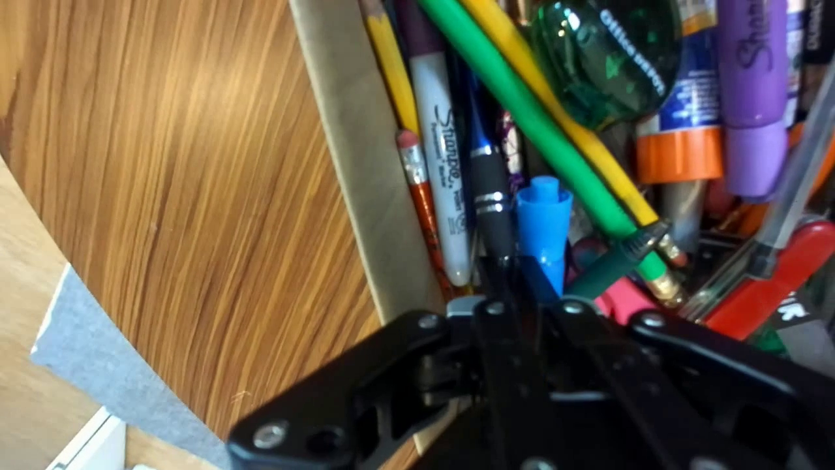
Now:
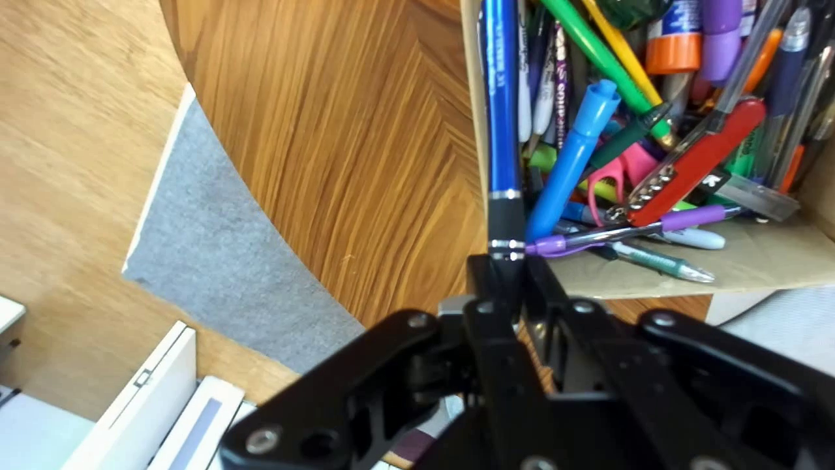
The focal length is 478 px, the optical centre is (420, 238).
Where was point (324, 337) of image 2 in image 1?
hidden
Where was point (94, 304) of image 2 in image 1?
[10, 383]
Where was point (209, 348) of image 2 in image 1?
[139, 436]
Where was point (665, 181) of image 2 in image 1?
hidden
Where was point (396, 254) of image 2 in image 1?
hidden
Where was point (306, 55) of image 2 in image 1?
[167, 128]
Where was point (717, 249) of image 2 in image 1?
hidden
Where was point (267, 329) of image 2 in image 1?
[195, 426]
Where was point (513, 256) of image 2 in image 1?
moved
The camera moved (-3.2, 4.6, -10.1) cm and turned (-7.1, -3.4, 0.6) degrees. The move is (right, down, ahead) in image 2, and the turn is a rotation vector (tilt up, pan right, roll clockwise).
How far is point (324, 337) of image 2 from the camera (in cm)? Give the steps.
In image 1: hidden, so can't triangulate
Estimated depth ≈ 117.6 cm
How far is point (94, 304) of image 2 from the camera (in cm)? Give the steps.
In image 1: (10, 383)
Lens distortion: small
Corrected for the turn = (10, 383) rotated by (7.1, 3.4, -0.6) degrees = (69, 319)
Shift in x = 69 - 94 = -25 px
Pixels from centre = 69 - 420 = -351 px
Depth = (focal length · move right - pixels from centre · move ahead) / shift = (478 · (-3.2) - (-351) · (-10.1)) / (-25) = (-1529.6 - 3545.1) / (-25) = -5074.7 / (-25) = 203.0 cm
